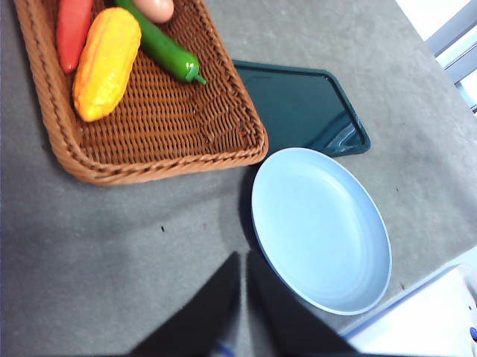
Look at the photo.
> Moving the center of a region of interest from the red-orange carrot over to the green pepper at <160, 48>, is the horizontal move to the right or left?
right
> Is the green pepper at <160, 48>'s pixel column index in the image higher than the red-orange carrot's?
yes
